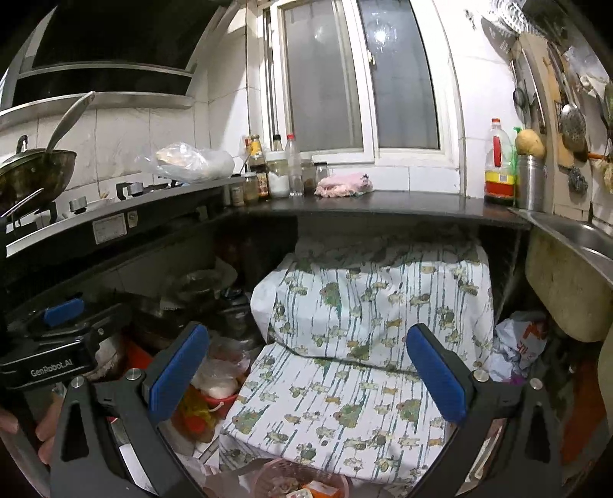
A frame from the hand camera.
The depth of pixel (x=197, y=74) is 29 inches.
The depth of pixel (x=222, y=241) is 40 inches.
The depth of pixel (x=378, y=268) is 24 inches.
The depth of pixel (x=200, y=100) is 36 inches.
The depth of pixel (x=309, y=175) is 37 inches.
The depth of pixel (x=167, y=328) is 26 inches.
